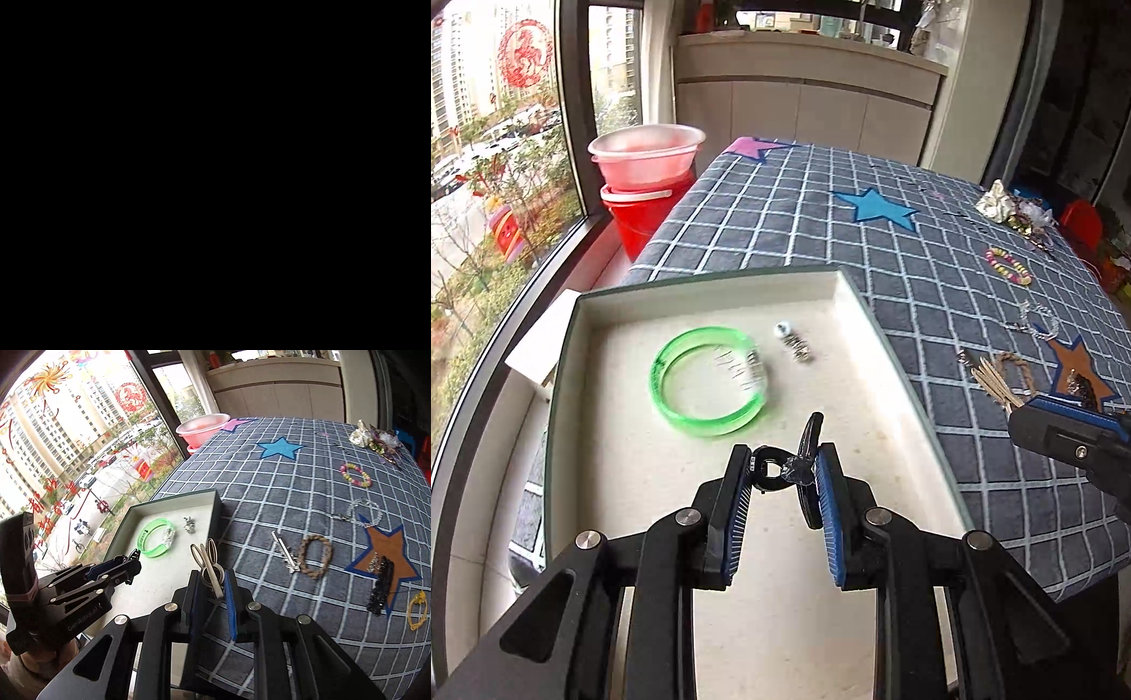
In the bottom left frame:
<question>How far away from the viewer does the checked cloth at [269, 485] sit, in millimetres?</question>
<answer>Approx. 284 mm.</answer>
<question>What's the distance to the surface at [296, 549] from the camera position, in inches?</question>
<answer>Approx. 7.8 in.</answer>
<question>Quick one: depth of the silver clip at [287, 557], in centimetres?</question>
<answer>Approx. 19.2 cm.</answer>
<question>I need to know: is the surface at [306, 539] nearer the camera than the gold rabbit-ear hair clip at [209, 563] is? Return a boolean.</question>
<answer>False</answer>
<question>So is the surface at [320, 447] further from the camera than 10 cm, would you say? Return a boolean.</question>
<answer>True</answer>
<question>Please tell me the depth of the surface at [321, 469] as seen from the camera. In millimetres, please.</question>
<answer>Approx. 261 mm.</answer>
